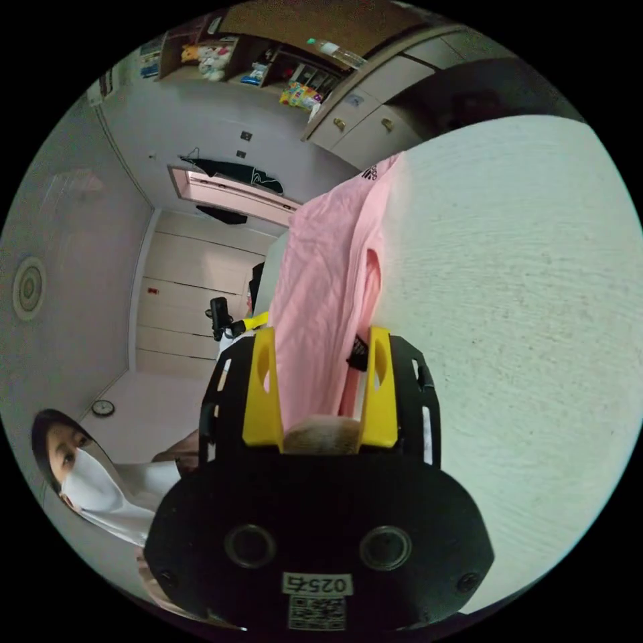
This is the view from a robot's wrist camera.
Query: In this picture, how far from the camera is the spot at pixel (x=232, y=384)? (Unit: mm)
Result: Maybe 76 millimeters.
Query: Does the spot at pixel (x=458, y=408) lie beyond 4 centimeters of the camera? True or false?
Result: true
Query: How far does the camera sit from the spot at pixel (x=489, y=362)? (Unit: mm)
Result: Its depth is about 84 millimeters.
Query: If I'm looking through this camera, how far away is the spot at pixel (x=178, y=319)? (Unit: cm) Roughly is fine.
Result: I'd estimate 235 centimeters.
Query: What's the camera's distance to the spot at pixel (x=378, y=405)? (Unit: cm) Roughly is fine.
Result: About 7 centimeters.
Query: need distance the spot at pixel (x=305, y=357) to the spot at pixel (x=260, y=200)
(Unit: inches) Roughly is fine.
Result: Close to 105 inches.
